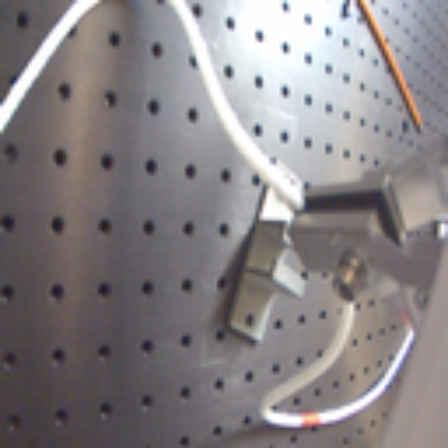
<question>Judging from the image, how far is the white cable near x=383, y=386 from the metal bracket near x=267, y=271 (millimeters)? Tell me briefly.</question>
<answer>About 225 mm, straight-line.</answer>
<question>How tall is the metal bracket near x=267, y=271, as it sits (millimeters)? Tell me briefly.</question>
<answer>It stands 29 mm high.</answer>
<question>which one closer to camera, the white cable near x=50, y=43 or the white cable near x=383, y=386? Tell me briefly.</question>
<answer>I'd say the white cable near x=50, y=43.</answer>
